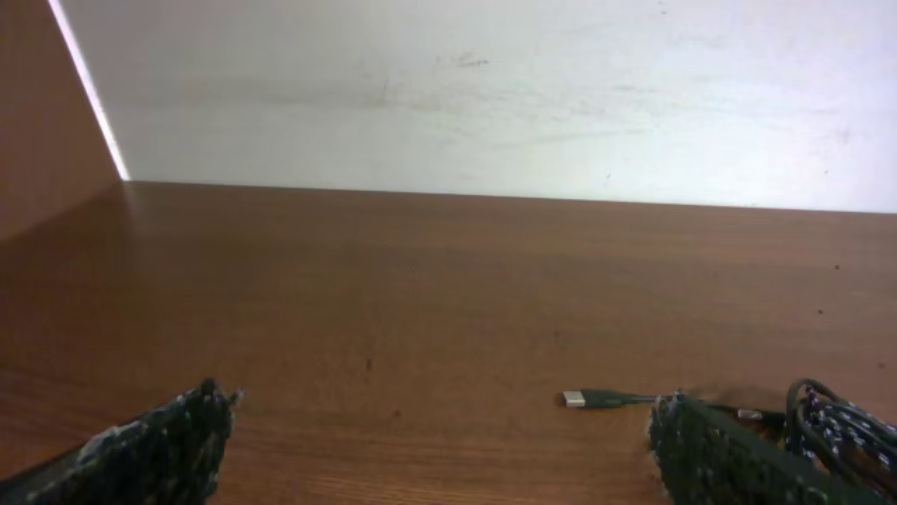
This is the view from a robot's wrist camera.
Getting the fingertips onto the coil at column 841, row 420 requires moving 242 millimeters to the right, 142 millimeters down and 134 millimeters forward.
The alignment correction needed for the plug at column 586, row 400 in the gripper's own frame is 97 millimeters to the right and 161 millimeters down.
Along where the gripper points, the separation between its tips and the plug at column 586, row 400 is 170 millimeters.
